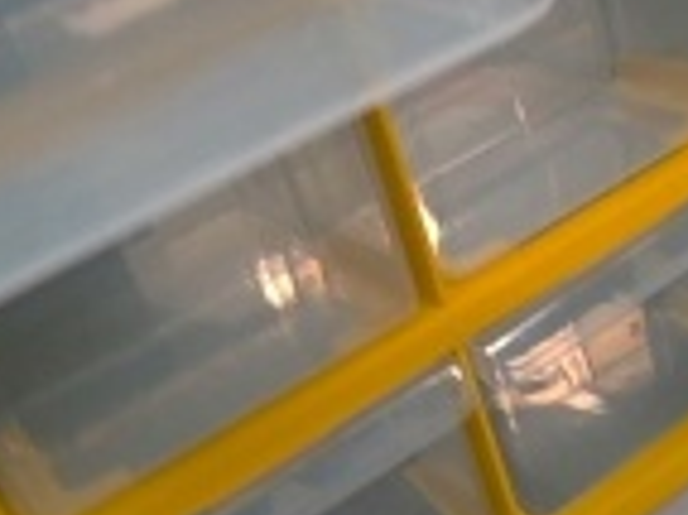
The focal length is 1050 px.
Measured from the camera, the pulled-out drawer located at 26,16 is 5.1 in away.
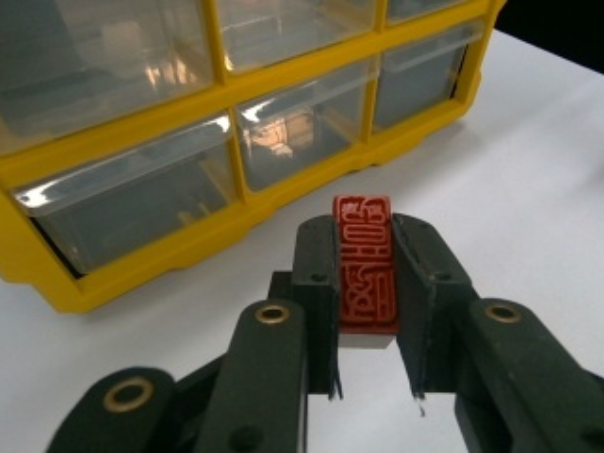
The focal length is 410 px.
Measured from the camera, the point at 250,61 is 9.3 in away.
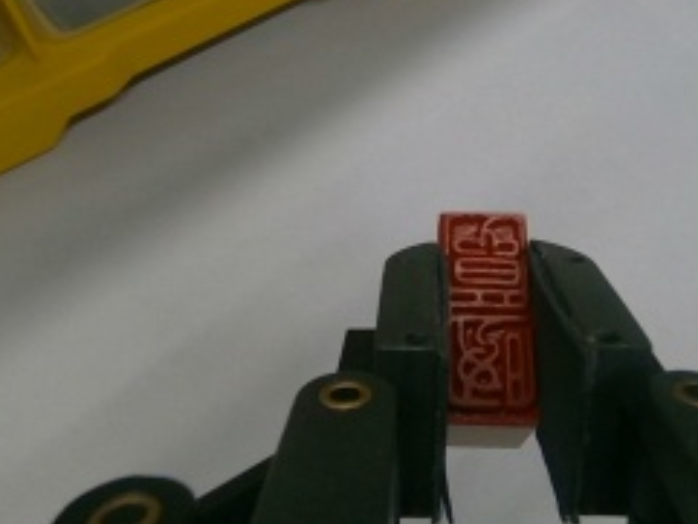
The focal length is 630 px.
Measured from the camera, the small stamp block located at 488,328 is 3.5 in away.
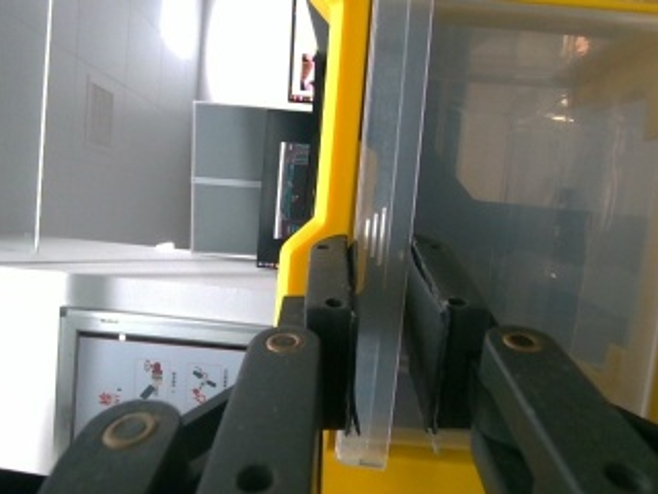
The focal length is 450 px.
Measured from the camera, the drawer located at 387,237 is 3.4 in away.
